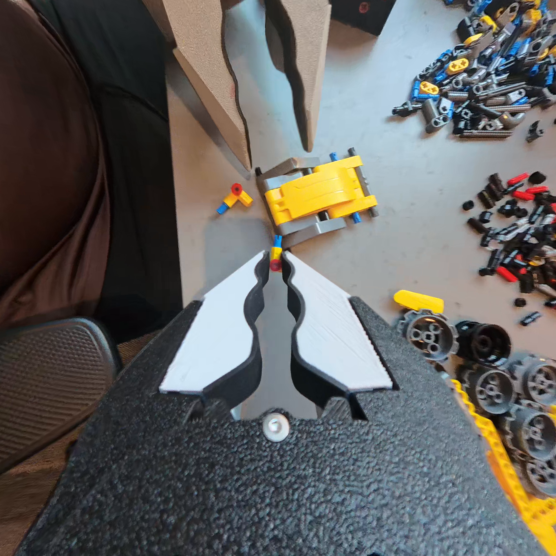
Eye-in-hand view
In the real scene, the spot at [440, 39] and the spot at [338, 250] are separated by 20 centimetres, point to point.
By my estimate, the spot at [440, 39] is 19 centimetres from the camera.
Of the two, the spot at [460, 397] and the spot at [50, 97], the one nearest the camera is the spot at [460, 397].
Along the camera's viewing axis, the spot at [338, 250] is 18 centimetres out.
From the viewpoint of this photo, the spot at [140, 270] is 25 centimetres away.
The spot at [341, 98] has a depth from the camera of 18 centimetres.
